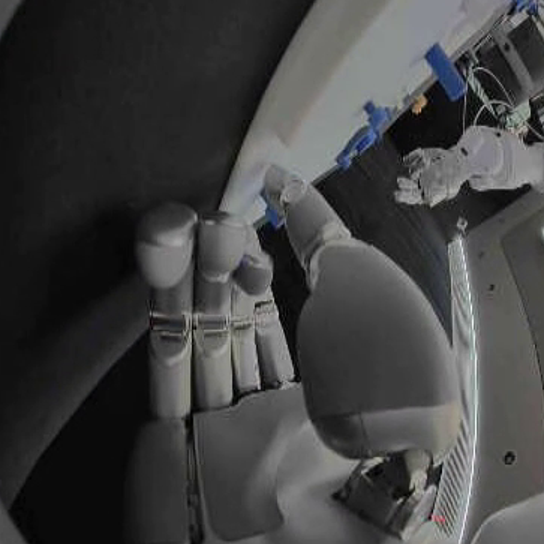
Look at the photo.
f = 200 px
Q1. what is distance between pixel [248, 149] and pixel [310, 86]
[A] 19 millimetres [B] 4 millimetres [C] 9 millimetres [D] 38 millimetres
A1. D

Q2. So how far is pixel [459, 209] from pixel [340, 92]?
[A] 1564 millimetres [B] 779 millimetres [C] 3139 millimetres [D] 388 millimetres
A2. C

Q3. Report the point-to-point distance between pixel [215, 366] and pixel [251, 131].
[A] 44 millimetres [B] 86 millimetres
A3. B

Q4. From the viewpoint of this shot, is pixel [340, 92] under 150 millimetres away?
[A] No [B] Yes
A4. B

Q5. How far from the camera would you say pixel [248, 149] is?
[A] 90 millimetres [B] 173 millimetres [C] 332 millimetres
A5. A

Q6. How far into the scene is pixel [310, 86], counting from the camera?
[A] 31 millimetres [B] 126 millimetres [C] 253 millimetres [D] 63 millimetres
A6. D

